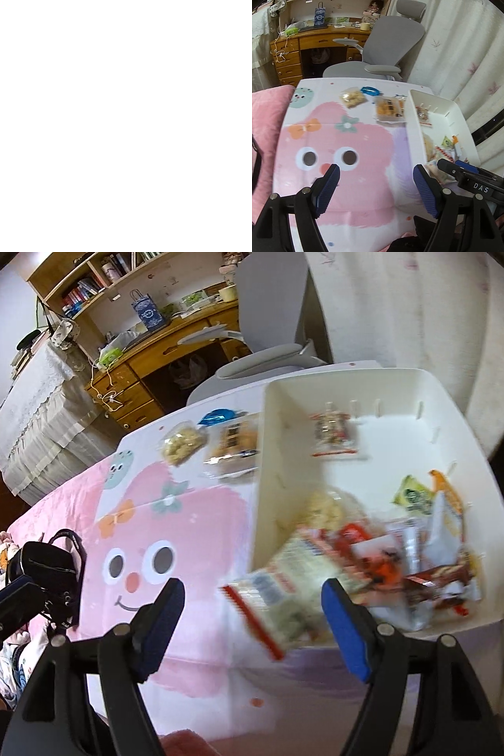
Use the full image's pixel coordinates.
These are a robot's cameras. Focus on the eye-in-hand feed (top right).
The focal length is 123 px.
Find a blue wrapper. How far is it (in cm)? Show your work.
Location: (370, 91)
Edge pixels: (361, 88), (381, 94)
Size in the image = sqrt((381 - 361)**2 + (94 - 88)**2) = 21 px
Physical size ~ 8.0 cm
Distance = focal length * physical size / size in the image = 123 * 8.0 / 21 = 46.9 cm
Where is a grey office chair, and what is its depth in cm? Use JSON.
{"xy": [385, 45], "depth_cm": 70.2}
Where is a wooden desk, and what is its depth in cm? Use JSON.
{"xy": [312, 45], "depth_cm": 82.3}
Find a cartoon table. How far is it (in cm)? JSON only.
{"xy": [340, 151], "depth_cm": 32.4}
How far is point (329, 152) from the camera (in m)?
0.315
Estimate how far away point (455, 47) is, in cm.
37.2
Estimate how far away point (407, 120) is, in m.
0.395
